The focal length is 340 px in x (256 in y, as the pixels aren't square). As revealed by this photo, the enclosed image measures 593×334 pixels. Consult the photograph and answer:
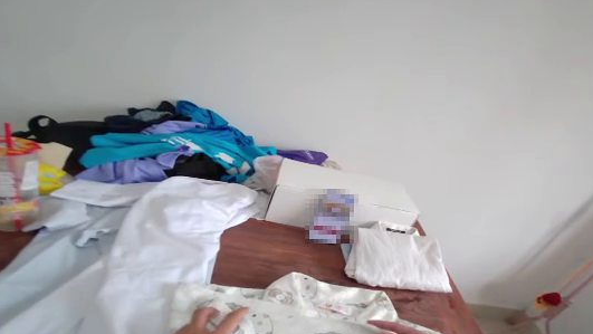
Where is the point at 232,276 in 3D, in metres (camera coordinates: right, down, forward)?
(-0.107, 0.244, 0.569)

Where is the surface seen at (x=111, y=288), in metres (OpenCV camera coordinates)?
(-0.242, 0.214, 0.468)

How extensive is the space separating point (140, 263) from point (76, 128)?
588 mm

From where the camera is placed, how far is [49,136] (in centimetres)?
91.9

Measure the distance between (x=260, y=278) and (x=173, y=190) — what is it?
1.052ft

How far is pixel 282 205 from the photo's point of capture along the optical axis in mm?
754

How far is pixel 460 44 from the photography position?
1112mm

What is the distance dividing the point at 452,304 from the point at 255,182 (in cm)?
60.8

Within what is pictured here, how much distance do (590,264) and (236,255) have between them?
1.469m

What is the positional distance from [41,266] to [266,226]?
1.265ft

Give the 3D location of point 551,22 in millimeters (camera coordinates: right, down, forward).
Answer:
(744, -549, 1011)

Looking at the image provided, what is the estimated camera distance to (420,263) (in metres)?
0.631

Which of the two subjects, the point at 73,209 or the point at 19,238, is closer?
the point at 19,238

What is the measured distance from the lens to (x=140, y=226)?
627 millimetres

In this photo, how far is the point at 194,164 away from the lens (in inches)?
33.60

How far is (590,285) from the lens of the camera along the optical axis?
46.07 inches

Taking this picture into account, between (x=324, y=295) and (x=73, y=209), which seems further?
(x=73, y=209)

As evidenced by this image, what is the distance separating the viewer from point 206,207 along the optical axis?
701 millimetres

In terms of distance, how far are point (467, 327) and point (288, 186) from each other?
0.511 meters

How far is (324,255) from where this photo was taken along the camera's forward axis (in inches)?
27.42
